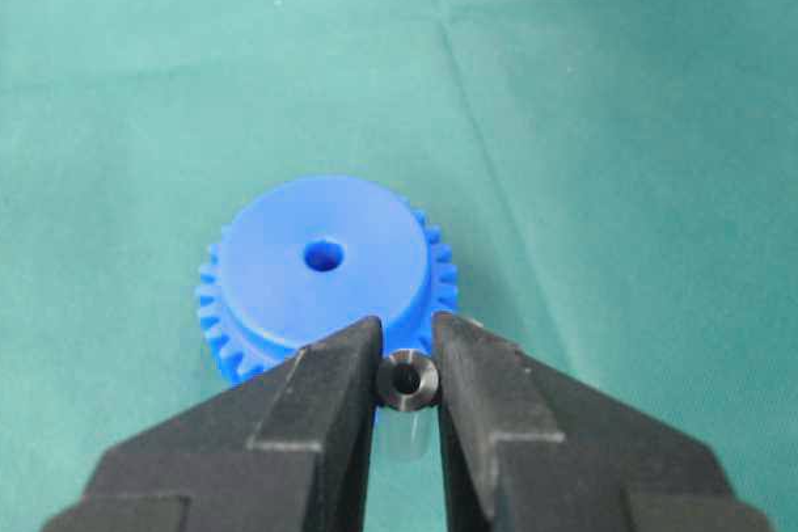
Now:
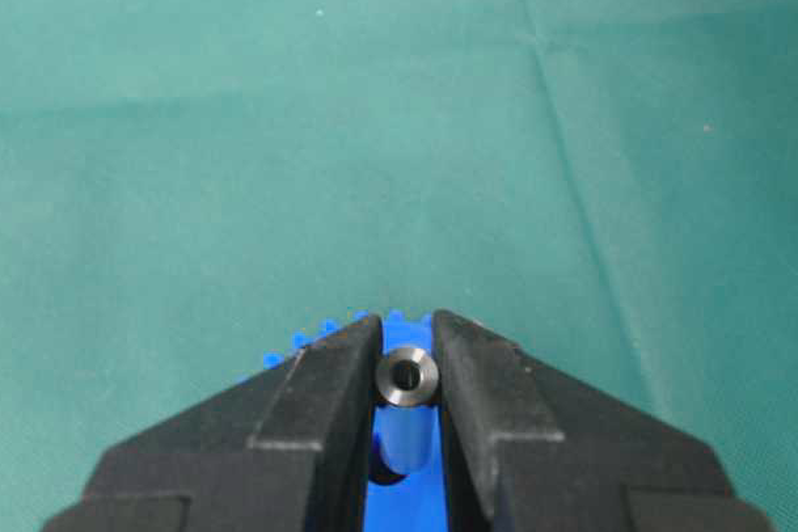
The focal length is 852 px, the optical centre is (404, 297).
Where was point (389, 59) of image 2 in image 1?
[332, 34]
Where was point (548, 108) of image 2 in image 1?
[452, 61]
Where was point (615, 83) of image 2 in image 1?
[502, 42]
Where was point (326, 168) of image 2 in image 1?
[286, 109]
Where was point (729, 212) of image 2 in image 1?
[586, 125]
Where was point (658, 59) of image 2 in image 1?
[534, 25]
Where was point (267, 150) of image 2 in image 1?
[242, 99]
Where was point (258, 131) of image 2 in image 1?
[234, 87]
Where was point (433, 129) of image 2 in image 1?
[365, 79]
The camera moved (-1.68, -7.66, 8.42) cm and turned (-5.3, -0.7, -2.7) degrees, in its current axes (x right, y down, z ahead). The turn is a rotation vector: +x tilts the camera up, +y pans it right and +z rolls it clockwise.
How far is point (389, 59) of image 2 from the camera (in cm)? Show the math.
Match in image 1: (332, 34)
Lens distortion: small
Corrected for the turn = (332, 34) rotated by (5.3, 0.7, 2.7) degrees = (355, -58)
Disparity in y = -58 − 59 = -117 px
Pixels from centre = -58 − 297 = -355 px
Depth = (focal length × move down − pixels from centre × move ahead) / disparity = (852 × (-7.66) − (-355) × 8.42) / (-117) = (-6526.32 − (-2989.1)) / (-117) = -3537.22 / (-117) = 30.2 cm
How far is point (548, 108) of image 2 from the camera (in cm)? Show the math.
Match in image 1: (452, 61)
Lens distortion: small
Corrected for the turn = (452, 61) rotated by (5.3, 0.7, 2.7) degrees = (477, -24)
Disparity in y = -24 − 108 = -132 px
Pixels from centre = -24 − 297 = -321 px
Depth = (focal length × move down − pixels from centre × move ahead) / disparity = (852 × (-7.66) − (-321) × 8.42) / (-132) = (-6526.32 − (-2702.82)) / (-132) = -3823.5 / (-132) = 29.0 cm
